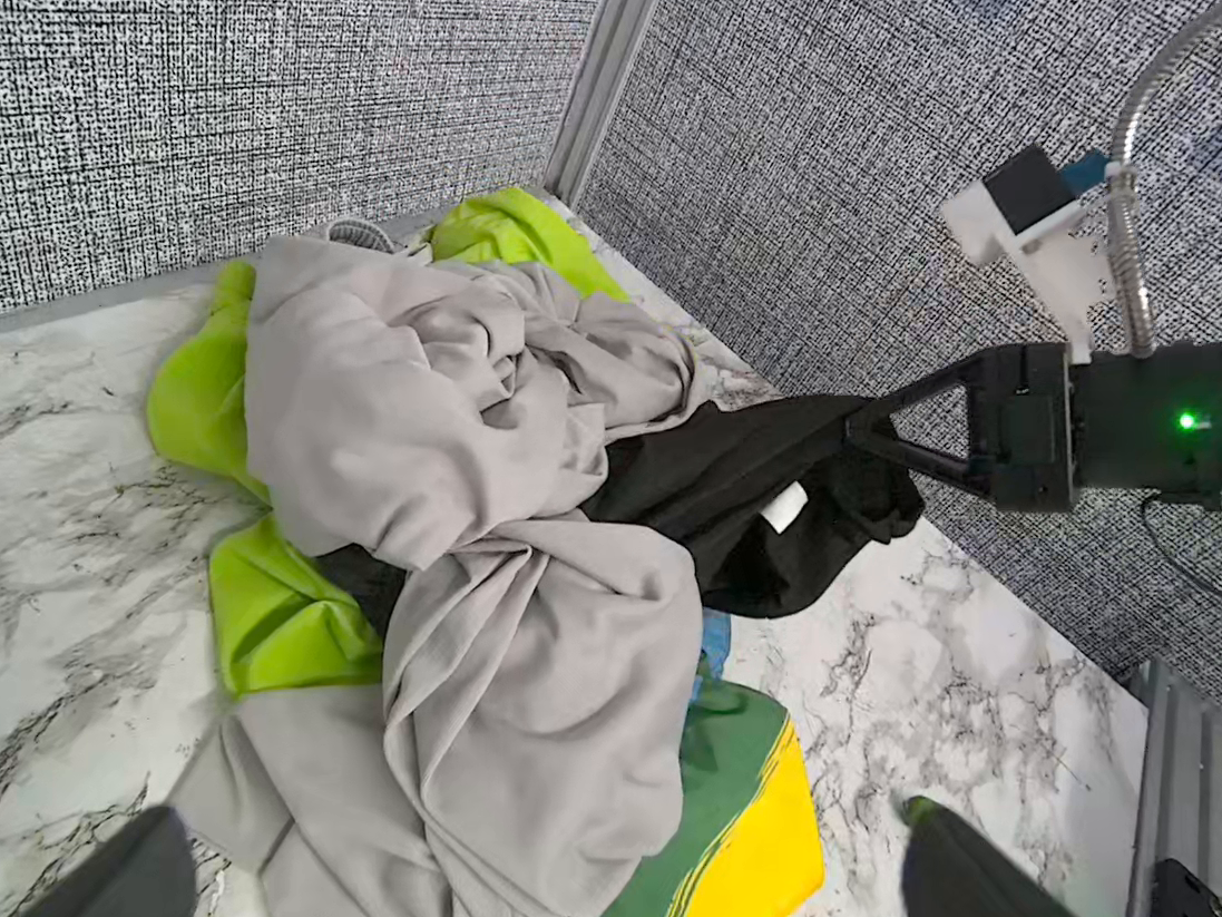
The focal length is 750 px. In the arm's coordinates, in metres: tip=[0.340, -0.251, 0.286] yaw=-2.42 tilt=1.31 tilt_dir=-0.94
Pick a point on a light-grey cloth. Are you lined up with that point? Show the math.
Light-grey cloth: pixel (489, 452)
Where the gripper would land, going straight down: below the image
Error right in the image ≈ 0.026 m
Error up in the image ≈ 0.199 m
Image right, in the arm's axes = (cos(yaw), sin(yaw)) = (cos(-2.42), sin(-2.42)) = (-0.751, -0.661)
Image up, in the arm's axes = (-sin(yaw), cos(yaw)) = (0.661, -0.751)
Move = error right × image right + error up × image up = 0.026 × (-0.751, -0.661) + 0.199 × (0.661, -0.751) = (0.112, -0.167) m
New position = tip + move = (0.340, -0.251) + (0.112, -0.167) = (0.452, -0.418) m
Distance to move = √(0.112² + (-0.167)²) = 0.201 m
Lined up (within 0.02 m)? 0.201 ≥ 0.02, so no
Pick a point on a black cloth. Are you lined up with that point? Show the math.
Black cloth: pixel (720, 489)
Where the gripper would land, going straight down: below the image
Error right in the image ≈ 0.152 m
Error up in the image ≈ 0.224 m
Image right, in the arm's axes = (cos(yaw), sin(yaw)) = (cos(-2.42), sin(-2.42)) = (-0.751, -0.661)
Image up, in the arm's axes = (-sin(yaw), cos(yaw)) = (0.661, -0.751)
Move = error right × image right + error up × image up = 0.152 × (-0.751, -0.661) + 0.224 × (0.661, -0.751) = (0.034, -0.269) m
New position = tip + move = (0.340, -0.251) + (0.034, -0.269) = (0.374, -0.520) m
Distance to move = √(0.034² + (-0.269)²) = 0.271 m
Lined up (within 0.02 m)? 0.271 ≥ 0.02, so no
